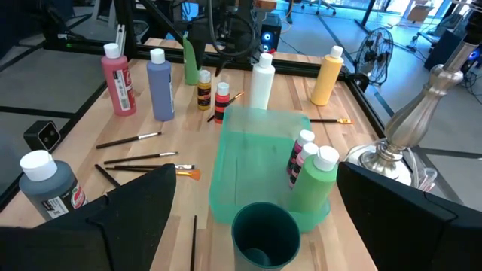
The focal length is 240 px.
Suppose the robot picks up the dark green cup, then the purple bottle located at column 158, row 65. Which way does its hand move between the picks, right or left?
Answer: left
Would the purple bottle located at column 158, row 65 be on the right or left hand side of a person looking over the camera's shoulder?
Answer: left
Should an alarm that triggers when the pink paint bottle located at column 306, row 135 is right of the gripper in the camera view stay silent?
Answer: no
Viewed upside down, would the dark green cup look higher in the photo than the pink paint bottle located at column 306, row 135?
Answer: yes
